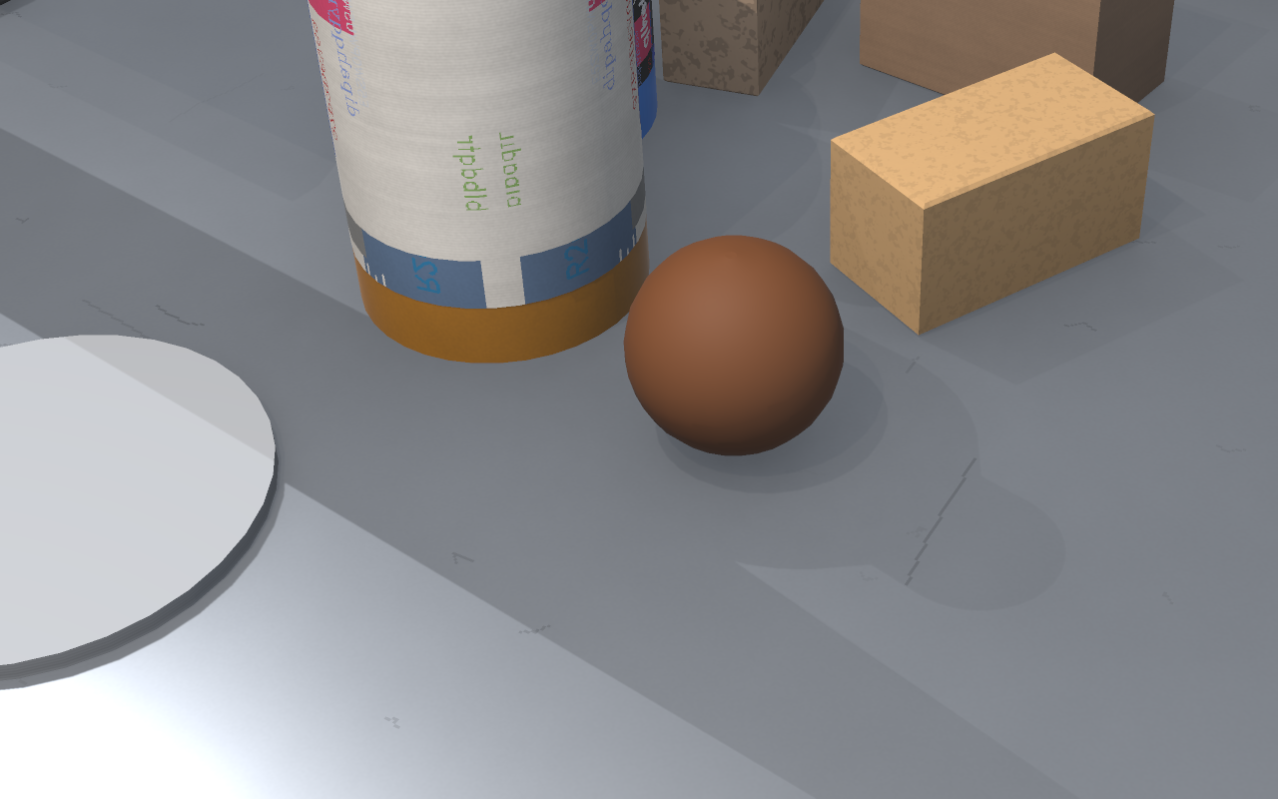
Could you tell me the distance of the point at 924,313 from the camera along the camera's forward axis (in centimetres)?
42.6

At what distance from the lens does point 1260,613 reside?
361mm

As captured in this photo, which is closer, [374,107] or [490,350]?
[374,107]

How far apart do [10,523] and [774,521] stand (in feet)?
0.50

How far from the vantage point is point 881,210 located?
0.42 m

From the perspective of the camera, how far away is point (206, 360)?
43.1cm

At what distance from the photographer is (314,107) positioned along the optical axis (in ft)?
1.70

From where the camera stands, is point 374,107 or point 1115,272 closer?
point 374,107

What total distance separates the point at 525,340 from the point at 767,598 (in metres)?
0.09

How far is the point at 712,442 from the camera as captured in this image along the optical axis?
0.39 metres

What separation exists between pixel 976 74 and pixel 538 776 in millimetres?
235

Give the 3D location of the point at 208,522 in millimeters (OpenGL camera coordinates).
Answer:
(-85, -24, -391)

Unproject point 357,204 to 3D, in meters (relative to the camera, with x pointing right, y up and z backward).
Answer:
(-0.060, 0.042, -0.421)

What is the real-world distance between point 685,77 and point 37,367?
0.18m

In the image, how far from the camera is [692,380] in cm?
37.7

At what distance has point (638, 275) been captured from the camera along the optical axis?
0.44 metres

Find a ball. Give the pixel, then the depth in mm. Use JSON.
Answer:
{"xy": [734, 345], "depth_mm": 374}

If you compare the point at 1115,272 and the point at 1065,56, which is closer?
the point at 1115,272
